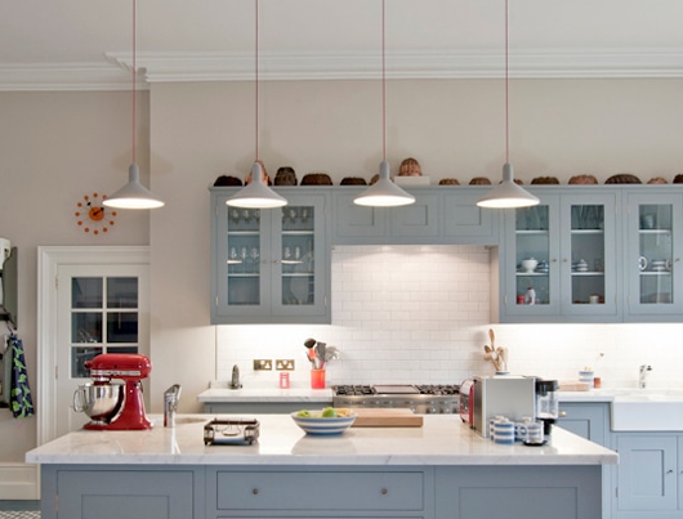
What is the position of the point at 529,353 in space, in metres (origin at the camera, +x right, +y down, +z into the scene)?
(1.46, 0.74, 5.94)

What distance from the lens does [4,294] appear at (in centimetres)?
583

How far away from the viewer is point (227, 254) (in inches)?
217

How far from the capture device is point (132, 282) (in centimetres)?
607

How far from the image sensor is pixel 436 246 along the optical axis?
19.5ft

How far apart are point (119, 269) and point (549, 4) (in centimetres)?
374

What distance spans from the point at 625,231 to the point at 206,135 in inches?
128

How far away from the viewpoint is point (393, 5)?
5.05 metres

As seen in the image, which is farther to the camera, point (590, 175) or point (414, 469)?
point (590, 175)

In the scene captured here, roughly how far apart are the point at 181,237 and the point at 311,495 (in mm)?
3271

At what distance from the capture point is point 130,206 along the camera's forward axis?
3.82m

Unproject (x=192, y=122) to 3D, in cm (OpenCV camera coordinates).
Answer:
(-118, -107, 592)

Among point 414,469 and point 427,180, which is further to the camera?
point 427,180

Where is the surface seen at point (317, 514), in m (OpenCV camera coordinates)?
(-0.10, 1.03, 2.97)

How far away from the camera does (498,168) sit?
6.00 meters

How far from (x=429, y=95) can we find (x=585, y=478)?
12.2ft

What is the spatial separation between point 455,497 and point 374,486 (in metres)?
0.33

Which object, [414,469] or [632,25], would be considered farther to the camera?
[632,25]

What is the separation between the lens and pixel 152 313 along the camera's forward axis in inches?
228

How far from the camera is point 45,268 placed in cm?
595

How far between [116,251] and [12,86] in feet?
5.29
